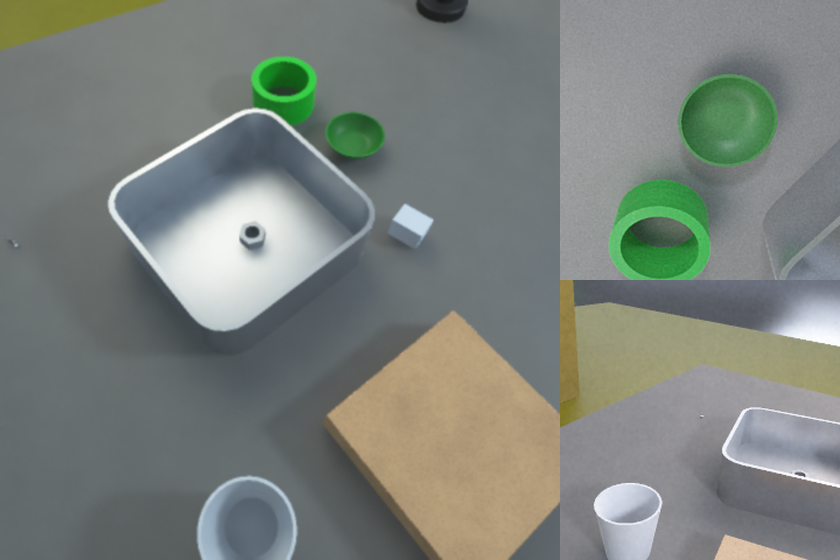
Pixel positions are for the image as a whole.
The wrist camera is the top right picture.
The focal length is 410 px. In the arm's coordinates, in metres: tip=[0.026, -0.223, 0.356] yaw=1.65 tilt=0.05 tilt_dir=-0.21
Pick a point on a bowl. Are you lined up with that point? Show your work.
Bowl: at (728, 120)
Where the gripper would land: (702, 44)
Error right in the image ≈ 0.025 m
Error up in the image ≈ -0.070 m
Image right, in the arm's axes = (cos(yaw), sin(yaw)) = (cos(1.65), sin(1.65)) = (-0.079, 0.997)
Image up, in the arm's axes = (-sin(yaw), cos(yaw)) = (-0.997, -0.079)
Move = error right * image right + error up * image up = 0.025 * (-0.079, 0.997) + (-0.070) * (-0.997, -0.079) = (0.068, 0.030) m
New position = tip + move = (0.026, -0.223) + (0.068, 0.030) = (0.094, -0.193) m
Length of the move = sqrt(0.068^2 + 0.030^2) = 0.074 m
Lined up (within 0.02 m)? 0.074 >= 0.02, so no
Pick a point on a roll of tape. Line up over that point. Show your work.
Roll of tape: at (654, 259)
Where the gripper would land: (702, 44)
Error right in the image ≈ -0.051 m
Error up in the image ≈ -0.222 m
Image right, in the arm's axes = (cos(yaw), sin(yaw)) = (cos(1.65), sin(1.65)) = (-0.079, 0.997)
Image up, in the arm's axes = (-sin(yaw), cos(yaw)) = (-0.997, -0.079)
Move = error right * image right + error up * image up = -0.051 * (-0.079, 0.997) + (-0.222) * (-0.997, -0.079) = (0.225, -0.033) m
New position = tip + move = (0.026, -0.223) + (0.225, -0.033) = (0.251, -0.256) m
Length of the move = sqrt(0.225^2 + (-0.033)^2) = 0.227 m
Lined up before the move (within 0.02 m)? 0.227 >= 0.02, so no
